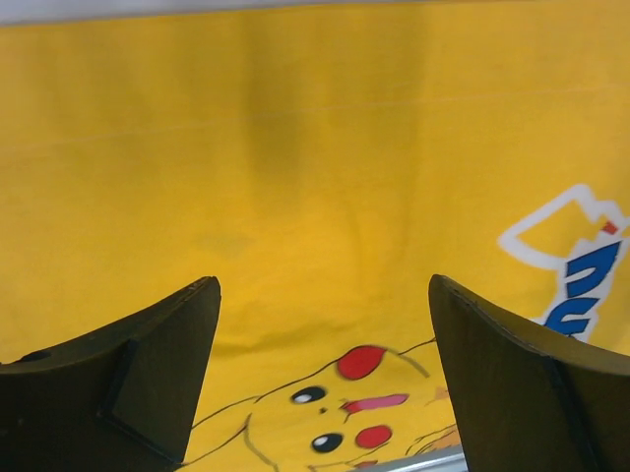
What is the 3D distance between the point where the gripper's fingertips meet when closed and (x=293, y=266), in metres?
0.08

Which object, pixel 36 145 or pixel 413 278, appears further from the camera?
pixel 413 278

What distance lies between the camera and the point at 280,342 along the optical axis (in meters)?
0.25

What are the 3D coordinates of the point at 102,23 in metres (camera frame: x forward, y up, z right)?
(0.143, 0.080, -0.082)

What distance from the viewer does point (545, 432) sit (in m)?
0.07

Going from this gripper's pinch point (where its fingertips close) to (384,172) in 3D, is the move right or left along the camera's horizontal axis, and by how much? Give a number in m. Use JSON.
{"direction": "right", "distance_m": 0.033}

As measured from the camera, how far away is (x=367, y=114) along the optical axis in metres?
0.18

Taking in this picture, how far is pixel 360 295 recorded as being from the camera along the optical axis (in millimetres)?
246

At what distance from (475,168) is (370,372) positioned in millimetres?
168

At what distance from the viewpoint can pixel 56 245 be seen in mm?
185

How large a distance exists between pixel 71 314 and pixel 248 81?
15.7cm

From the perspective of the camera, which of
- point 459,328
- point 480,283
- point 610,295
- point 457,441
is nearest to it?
point 459,328

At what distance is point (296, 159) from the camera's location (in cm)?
18.9

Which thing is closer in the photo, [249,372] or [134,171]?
[134,171]

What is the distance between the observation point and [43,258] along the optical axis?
0.19 metres

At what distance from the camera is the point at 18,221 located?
6.90 inches

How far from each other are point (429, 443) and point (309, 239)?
0.931ft

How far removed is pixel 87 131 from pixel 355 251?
0.480ft

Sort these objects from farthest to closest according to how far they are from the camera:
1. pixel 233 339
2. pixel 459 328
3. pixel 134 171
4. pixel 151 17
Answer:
pixel 233 339, pixel 134 171, pixel 151 17, pixel 459 328

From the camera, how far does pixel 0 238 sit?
17.8cm

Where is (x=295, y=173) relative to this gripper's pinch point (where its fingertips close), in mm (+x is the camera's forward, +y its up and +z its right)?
(43, 51, -13)

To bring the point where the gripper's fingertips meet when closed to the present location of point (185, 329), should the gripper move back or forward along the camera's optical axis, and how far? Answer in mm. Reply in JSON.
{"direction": "back", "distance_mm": 34}

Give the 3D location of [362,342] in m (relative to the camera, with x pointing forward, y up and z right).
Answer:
(0.270, -0.075, 0.030)

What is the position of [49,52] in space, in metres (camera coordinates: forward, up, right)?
(0.144, 0.070, -0.103)

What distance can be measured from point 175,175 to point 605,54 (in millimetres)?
223

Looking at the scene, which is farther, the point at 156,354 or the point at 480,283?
the point at 480,283

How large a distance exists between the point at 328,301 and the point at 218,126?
12.5 centimetres
